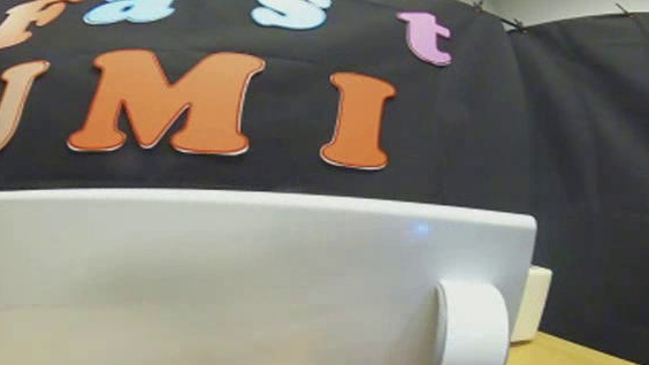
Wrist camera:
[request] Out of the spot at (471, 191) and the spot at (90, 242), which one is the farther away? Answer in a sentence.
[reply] Comparing the spot at (471, 191) with the spot at (90, 242), the object at greater depth is the spot at (471, 191).
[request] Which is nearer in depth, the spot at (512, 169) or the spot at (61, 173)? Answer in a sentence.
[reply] In the comparison between the spot at (512, 169) and the spot at (61, 173), the closer to the camera is the spot at (61, 173).
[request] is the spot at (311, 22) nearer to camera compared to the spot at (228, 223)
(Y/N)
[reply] N
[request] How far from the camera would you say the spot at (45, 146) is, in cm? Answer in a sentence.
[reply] The spot at (45, 146) is at a depth of 62.6 centimetres.
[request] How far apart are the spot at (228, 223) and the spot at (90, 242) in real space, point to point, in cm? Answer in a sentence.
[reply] The Euclidean distance from the spot at (228, 223) to the spot at (90, 242) measures 6.7 centimetres.
